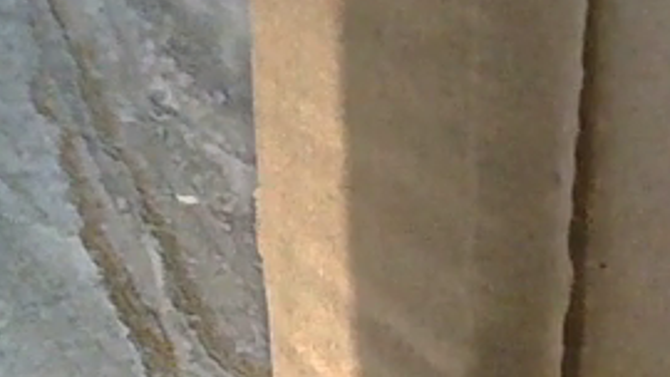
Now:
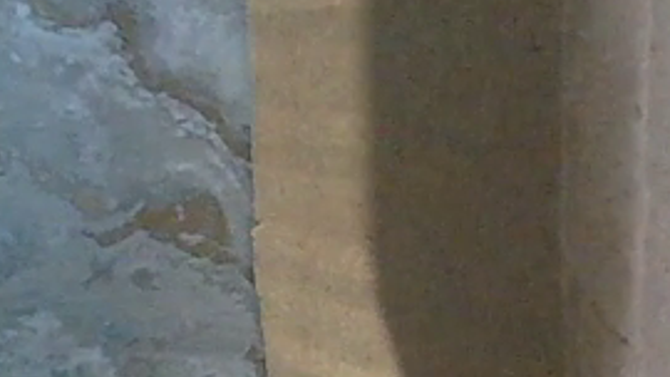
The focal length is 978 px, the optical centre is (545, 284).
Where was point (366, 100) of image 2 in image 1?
moved
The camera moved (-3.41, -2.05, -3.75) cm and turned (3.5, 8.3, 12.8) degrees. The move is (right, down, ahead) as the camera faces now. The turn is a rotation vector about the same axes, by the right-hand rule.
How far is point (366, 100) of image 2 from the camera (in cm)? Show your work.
Match in image 1: it moved, so can't triangulate
Depth ≈ 9.8 cm
